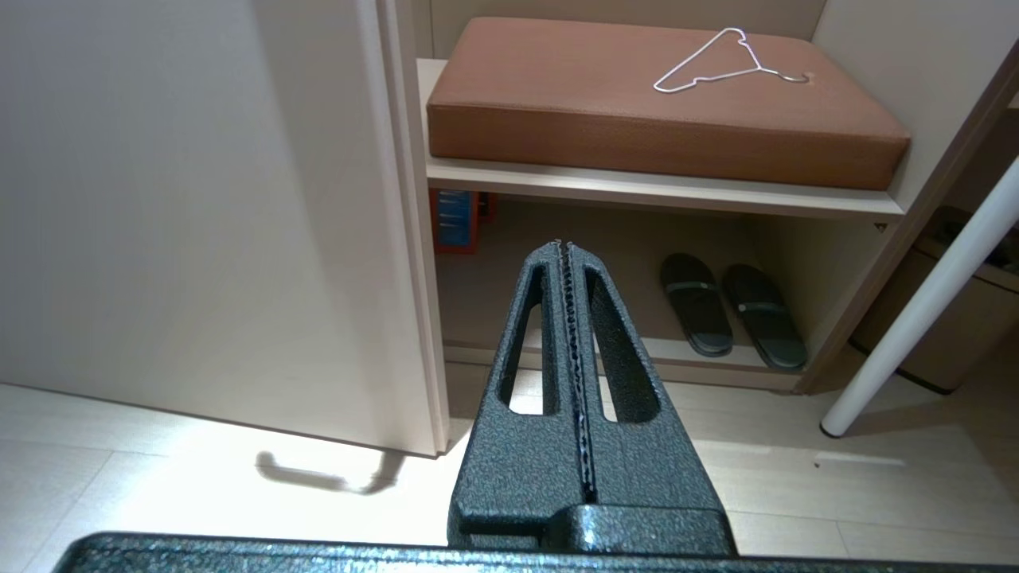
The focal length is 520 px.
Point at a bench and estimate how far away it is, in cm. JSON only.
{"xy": [661, 112], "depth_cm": 72.3}
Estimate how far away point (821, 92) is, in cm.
77.9
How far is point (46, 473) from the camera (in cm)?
85.3
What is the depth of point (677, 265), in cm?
113.0
